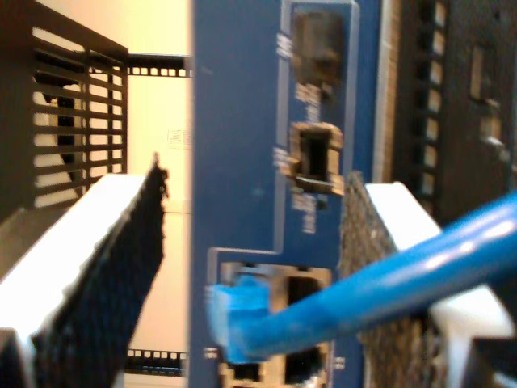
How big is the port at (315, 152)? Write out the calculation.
True size ≈ 1.8 cm
Endpoints: (315, 123), (315, 191)
Size in pixels = 191 - 123 = 68 px
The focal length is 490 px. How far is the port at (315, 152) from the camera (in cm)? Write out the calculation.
Distance from the camera = focal length · true size / size in pixels = 490 · 1.8 / 68 = 13.0 cm
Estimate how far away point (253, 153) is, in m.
0.126
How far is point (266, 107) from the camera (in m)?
0.126
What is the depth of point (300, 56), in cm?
12.6
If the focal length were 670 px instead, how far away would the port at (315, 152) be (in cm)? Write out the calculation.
Distance from the camera = focal length · true size / size in pixels = 670 · 1.8 / 68 = 17.7 cm
